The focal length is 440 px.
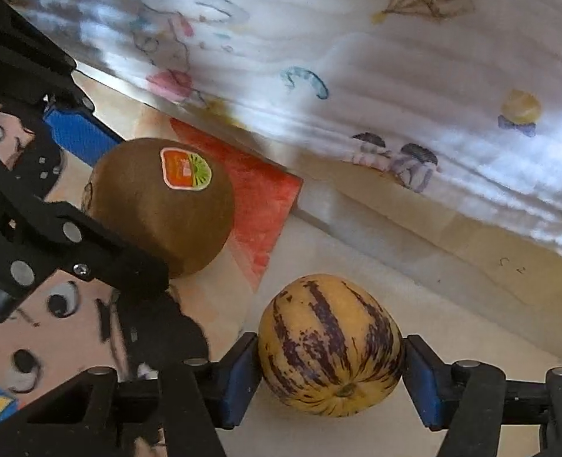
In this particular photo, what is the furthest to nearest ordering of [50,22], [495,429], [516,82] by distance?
1. [50,22]
2. [516,82]
3. [495,429]

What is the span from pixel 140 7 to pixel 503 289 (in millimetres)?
230

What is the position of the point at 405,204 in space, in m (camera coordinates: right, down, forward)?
(0.060, -0.012, 0.207)

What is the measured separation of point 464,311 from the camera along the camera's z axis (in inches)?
9.26

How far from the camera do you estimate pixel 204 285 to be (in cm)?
19.0

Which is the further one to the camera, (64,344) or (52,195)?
(52,195)

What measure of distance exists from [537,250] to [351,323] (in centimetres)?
13.5

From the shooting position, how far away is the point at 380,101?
15.8 centimetres

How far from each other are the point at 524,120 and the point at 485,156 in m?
0.021

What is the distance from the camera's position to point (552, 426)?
0.061 m

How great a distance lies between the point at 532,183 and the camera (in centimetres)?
15.0

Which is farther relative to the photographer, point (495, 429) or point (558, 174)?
point (558, 174)

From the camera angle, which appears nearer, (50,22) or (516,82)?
(516,82)

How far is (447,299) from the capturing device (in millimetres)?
236

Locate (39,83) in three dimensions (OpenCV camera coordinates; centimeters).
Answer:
(-9.6, -5.6, 14.8)

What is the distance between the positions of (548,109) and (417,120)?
2.01 inches

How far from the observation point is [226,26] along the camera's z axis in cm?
14.3

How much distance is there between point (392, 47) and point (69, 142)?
0.434ft

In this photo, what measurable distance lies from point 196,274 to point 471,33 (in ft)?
0.481

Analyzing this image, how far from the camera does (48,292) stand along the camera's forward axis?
15.9 cm

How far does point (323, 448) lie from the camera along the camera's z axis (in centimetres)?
16.1

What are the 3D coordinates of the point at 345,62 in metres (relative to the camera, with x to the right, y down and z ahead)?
(0.022, -0.060, 0.149)

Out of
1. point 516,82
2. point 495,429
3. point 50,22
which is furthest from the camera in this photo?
point 50,22
